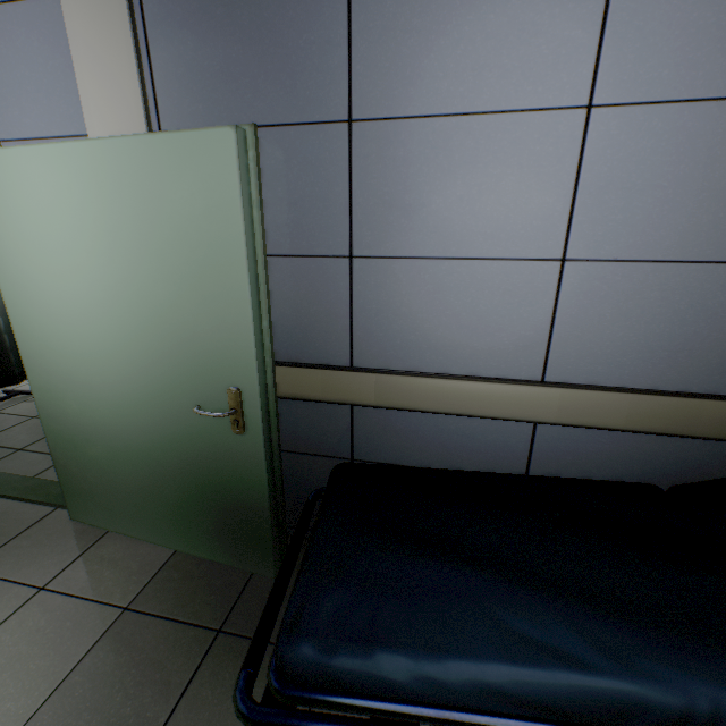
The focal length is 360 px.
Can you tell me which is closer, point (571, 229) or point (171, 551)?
point (571, 229)

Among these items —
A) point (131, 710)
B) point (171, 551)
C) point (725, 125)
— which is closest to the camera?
point (725, 125)

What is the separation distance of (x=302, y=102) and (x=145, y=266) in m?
0.90

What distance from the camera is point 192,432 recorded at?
67.8 inches

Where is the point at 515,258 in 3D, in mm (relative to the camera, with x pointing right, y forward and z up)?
(582, 1384, 400)

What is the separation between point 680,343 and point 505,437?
73 centimetres

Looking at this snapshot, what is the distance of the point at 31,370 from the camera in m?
1.93

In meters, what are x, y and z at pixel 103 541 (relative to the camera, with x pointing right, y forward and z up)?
(-1.52, 2.13, -1.05)

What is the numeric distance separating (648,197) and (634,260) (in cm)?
21

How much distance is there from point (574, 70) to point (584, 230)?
502 mm

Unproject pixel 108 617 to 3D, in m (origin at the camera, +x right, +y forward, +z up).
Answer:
(-1.20, 1.70, -1.20)

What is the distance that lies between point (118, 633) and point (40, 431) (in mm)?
2614

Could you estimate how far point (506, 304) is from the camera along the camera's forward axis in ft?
4.73

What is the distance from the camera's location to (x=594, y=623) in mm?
868

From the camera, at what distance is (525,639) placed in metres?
0.83

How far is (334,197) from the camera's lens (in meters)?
1.45

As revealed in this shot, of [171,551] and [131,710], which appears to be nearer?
[131,710]

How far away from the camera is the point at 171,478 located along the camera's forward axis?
186cm

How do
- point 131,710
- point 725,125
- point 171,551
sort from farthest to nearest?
1. point 171,551
2. point 131,710
3. point 725,125

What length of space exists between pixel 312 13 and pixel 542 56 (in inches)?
31.6

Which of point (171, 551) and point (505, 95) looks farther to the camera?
point (171, 551)

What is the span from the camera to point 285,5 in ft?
4.22

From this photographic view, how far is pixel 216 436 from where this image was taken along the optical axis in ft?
5.53
